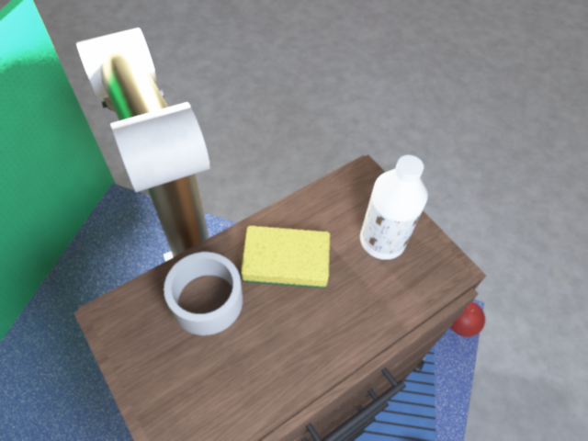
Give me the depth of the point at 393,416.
102.3 cm.
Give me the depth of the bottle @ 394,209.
58.4 cm.
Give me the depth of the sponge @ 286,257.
64.8 cm.
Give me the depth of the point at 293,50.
259.8 cm.
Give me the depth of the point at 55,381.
103.8 cm.
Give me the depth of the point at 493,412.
162.9 cm.
